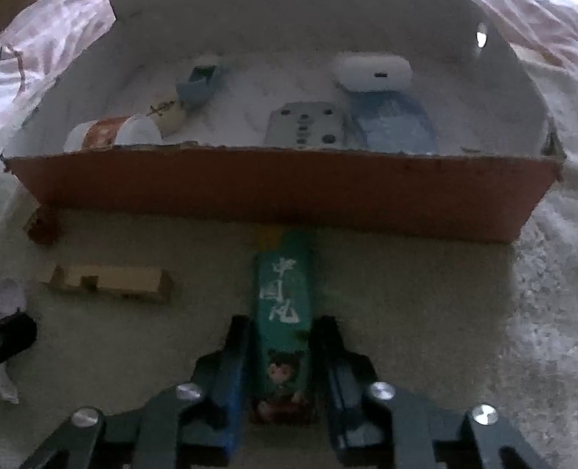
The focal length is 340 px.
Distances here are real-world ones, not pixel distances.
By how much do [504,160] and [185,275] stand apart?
0.134 meters

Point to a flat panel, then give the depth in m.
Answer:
(306, 126), 0.174 m

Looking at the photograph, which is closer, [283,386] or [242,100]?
[283,386]

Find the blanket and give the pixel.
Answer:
[572, 332]

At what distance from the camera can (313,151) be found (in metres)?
0.106

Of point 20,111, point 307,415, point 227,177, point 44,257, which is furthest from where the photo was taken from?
point 20,111

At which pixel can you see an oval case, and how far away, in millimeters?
[372,70], 161 millimeters

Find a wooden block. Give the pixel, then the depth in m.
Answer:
[110, 285], 0.132 m

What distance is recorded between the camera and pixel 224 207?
145mm

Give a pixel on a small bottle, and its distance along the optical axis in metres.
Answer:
(110, 132), 0.141 metres

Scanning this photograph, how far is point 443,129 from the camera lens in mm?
172

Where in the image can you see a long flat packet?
(284, 304)

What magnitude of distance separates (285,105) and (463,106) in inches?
4.43

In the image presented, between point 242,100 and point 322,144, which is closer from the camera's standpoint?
point 322,144

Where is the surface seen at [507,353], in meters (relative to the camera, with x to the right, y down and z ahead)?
(0.086, 0.047, 0.108)

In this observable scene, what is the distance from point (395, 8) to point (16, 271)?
302 millimetres

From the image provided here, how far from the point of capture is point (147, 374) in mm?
120

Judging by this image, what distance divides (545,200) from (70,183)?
250 millimetres

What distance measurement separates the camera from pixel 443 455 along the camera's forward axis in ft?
0.212

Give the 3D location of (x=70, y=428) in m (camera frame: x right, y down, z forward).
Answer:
(-0.051, 0.046, 0.058)

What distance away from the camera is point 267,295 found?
12.3cm

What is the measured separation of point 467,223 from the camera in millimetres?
127

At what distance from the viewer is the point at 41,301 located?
14.2 centimetres
